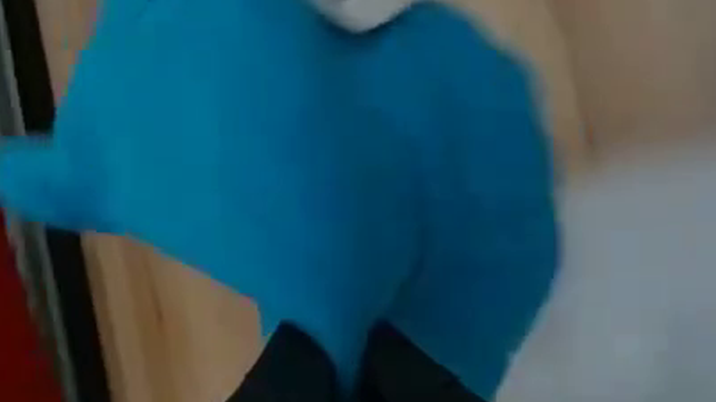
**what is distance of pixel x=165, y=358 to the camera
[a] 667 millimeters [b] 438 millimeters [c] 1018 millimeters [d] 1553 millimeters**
b

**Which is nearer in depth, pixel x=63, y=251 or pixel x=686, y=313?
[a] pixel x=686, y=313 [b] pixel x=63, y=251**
a

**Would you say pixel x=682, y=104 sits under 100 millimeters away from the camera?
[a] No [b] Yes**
a

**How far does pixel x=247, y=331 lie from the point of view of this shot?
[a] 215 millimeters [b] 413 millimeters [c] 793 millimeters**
b

